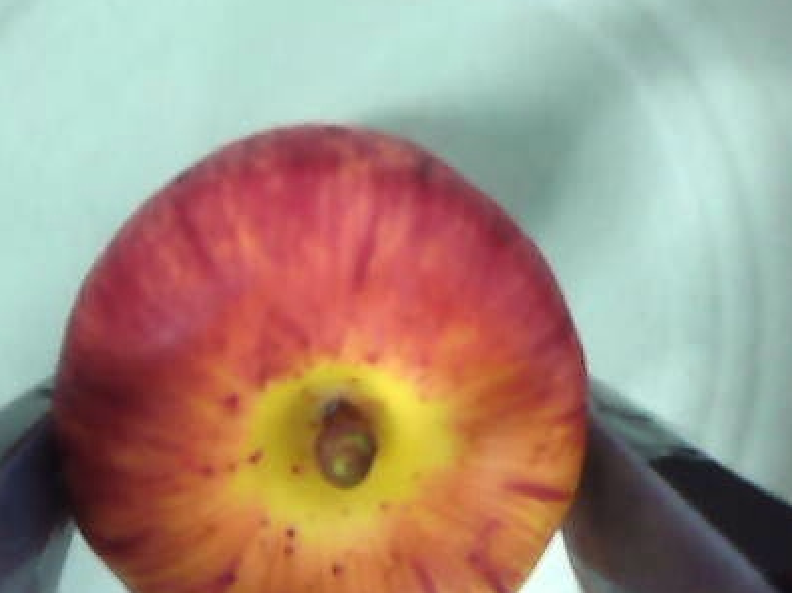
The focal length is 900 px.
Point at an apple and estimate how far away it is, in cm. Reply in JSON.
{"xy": [318, 394], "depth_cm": 10.1}
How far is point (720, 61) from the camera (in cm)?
15.4
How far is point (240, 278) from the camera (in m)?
0.10
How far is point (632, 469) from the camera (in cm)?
10.5
